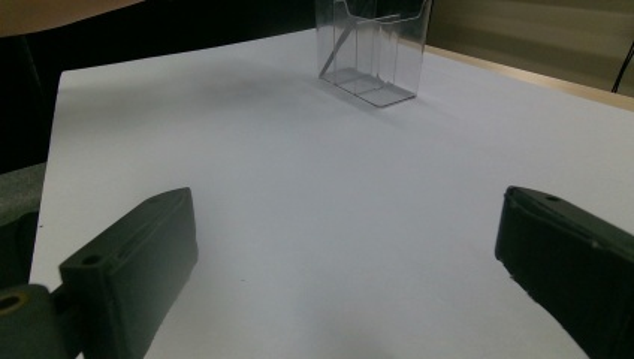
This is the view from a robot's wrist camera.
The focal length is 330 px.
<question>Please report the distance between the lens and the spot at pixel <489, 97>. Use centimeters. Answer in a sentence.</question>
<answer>Along the camera's viewing axis, the spot at pixel <489, 97> is 36 cm out.</answer>
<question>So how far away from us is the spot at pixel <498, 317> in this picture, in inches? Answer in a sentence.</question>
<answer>The distance from the camera to the spot at pixel <498, 317> is 6 in.</answer>
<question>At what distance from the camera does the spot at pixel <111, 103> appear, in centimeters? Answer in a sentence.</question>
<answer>The camera sees the spot at pixel <111, 103> at a depth of 39 cm.</answer>
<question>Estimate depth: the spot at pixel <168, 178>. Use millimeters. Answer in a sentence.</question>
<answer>Looking through the camera, the spot at pixel <168, 178> is about 261 mm away.</answer>
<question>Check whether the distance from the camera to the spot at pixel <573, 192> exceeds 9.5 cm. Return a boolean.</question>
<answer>True</answer>
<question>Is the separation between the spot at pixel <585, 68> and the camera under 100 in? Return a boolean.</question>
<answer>True</answer>
